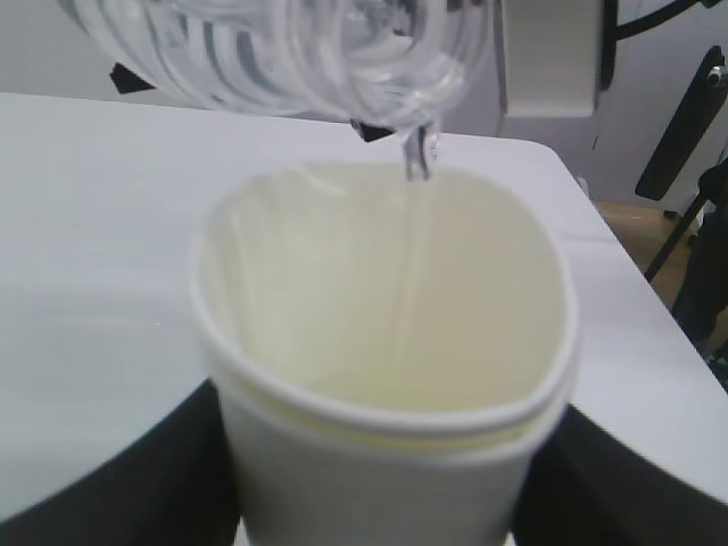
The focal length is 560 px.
<question>How far is pixel <89, 195> from where the picture was taken?
(a) 37.3 centimeters
(b) 80.8 centimeters</question>
<answer>(a)</answer>
<question>Give me the difference in range between pixel <658, 307> and pixel <644, 446>, the first being farther.
(a) 8.6 centimeters
(b) 16.0 centimeters</question>
<answer>(a)</answer>
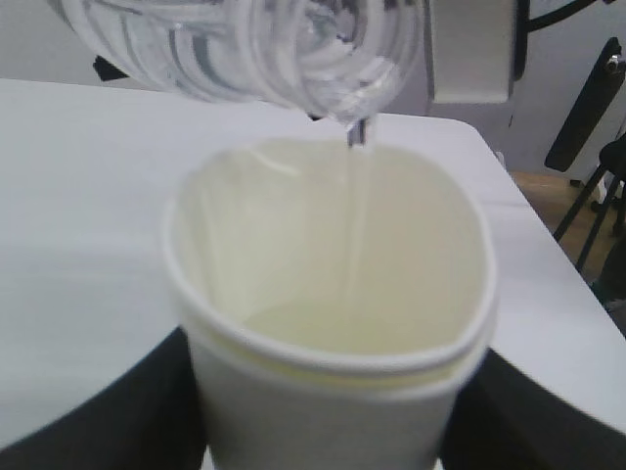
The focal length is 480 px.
<question>How far is pixel <160, 125> from where the picture was taken?
(a) 132.1 centimeters
(b) 226.4 centimeters
(c) 45.0 centimeters
(d) 77.1 centimeters</question>
<answer>(c)</answer>
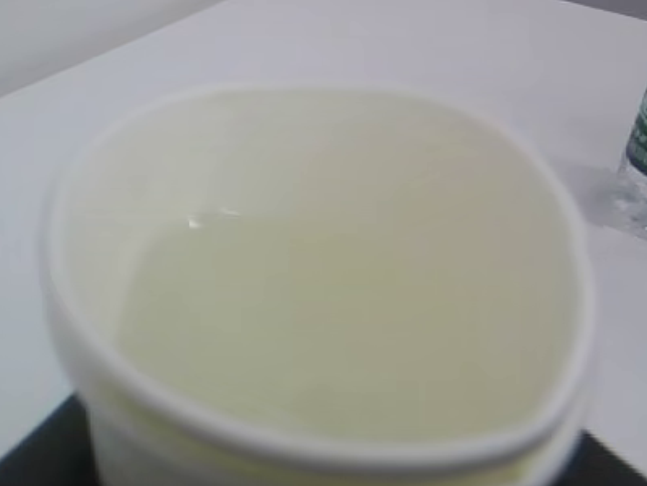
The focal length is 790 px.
<question>How far is pixel <31, 132> from where the picture was taken?
(a) 20.4 centimeters
(b) 38.1 centimeters</question>
<answer>(b)</answer>
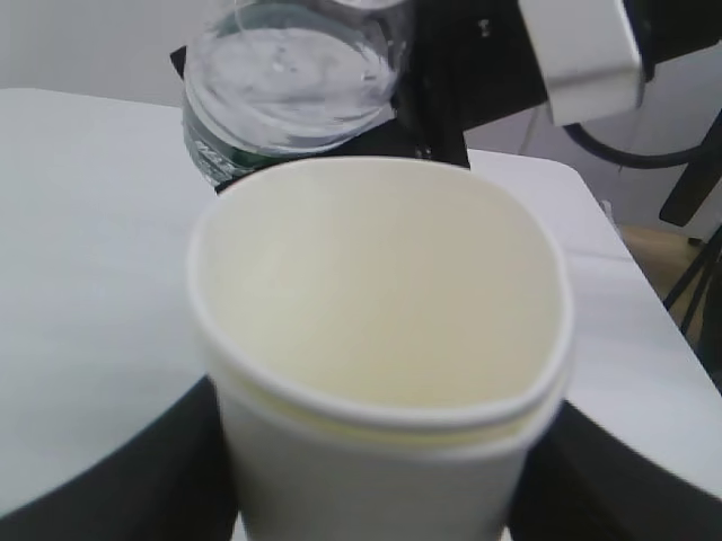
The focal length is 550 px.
<question>How far is pixel <141, 215> from where the picture was taken?
(a) 61.1 centimeters
(b) 37.4 centimeters</question>
<answer>(b)</answer>
